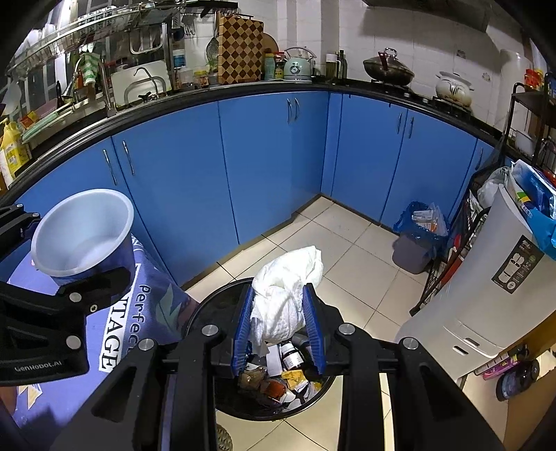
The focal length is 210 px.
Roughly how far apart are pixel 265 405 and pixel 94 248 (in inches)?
16.93

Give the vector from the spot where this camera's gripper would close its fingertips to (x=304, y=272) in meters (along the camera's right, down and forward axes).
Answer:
(0.016, -0.013, 0.006)

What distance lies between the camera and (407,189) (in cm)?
96.6

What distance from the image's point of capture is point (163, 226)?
2.237 feet

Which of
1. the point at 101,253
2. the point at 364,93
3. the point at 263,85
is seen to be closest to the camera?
the point at 101,253

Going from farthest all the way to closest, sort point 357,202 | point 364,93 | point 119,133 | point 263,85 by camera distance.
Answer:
1. point 357,202
2. point 364,93
3. point 263,85
4. point 119,133

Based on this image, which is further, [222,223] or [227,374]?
[222,223]

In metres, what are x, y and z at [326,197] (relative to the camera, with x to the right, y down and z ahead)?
(0.343, -0.274, 1.472)

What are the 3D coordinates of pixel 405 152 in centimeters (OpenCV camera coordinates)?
(63.5, -41.9, 87.1)

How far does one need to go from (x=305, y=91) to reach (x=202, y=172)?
2.042ft

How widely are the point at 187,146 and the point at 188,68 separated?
0.63 metres

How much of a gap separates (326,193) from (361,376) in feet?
4.72

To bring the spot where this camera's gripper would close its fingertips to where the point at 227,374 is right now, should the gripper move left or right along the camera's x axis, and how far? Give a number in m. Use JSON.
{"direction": "left", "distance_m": 0.019}

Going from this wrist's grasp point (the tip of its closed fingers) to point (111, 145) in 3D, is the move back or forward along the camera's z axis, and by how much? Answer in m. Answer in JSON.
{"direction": "forward", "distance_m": 0.284}

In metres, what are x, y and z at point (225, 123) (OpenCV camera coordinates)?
(-0.186, -0.397, 0.662)

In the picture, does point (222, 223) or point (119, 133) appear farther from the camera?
point (222, 223)

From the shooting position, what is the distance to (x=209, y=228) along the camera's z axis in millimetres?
863

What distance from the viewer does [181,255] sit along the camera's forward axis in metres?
0.81

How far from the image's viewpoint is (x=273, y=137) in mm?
849

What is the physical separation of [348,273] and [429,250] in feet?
1.38

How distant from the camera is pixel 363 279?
0.95 metres

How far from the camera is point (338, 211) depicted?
1352 mm

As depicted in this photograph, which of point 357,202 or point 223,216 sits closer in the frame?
point 223,216

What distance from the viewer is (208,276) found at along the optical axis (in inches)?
38.23

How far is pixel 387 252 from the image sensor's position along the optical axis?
1080 millimetres

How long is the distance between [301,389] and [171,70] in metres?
1.33

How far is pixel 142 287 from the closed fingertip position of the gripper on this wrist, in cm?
21.4
